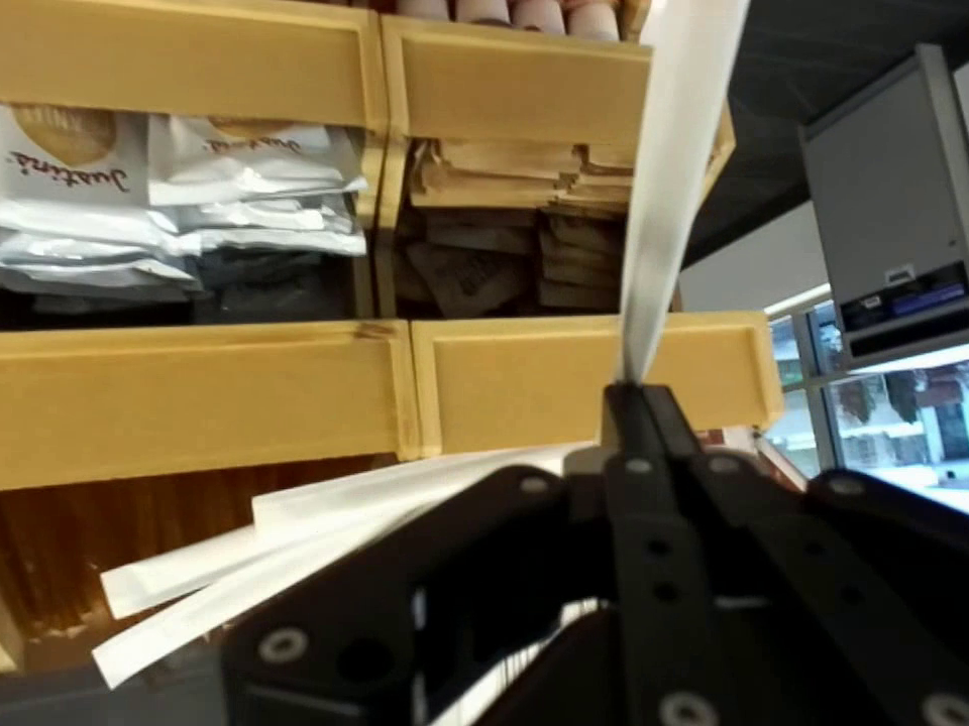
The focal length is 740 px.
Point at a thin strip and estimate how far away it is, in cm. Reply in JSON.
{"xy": [700, 33], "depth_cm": 12.8}
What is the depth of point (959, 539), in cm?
10.6
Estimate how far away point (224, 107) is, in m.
0.279
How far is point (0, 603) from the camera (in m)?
0.307
